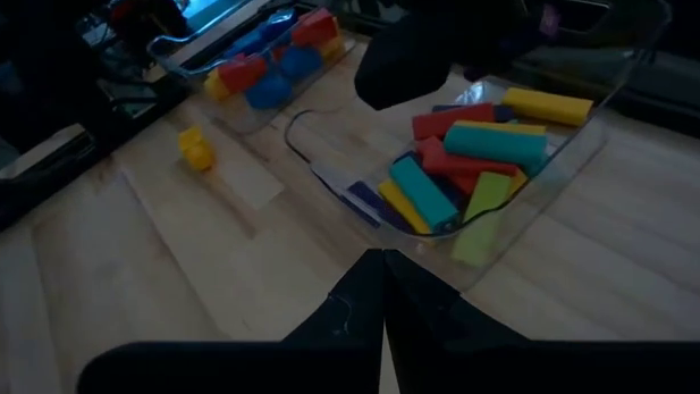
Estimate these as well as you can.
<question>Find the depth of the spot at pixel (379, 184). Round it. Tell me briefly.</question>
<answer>Roughly 36 centimeters from the viewpoint.</answer>
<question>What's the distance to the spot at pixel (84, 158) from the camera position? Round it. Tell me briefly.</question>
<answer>54 centimeters, roughly.</answer>
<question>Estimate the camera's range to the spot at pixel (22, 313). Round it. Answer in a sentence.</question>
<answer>It's roughly 40 centimeters from the lens.</answer>
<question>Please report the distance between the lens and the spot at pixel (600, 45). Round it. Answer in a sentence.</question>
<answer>Its depth is about 32 centimeters.</answer>
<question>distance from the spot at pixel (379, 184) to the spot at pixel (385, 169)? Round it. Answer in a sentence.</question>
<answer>That's roughly 2 centimeters.</answer>
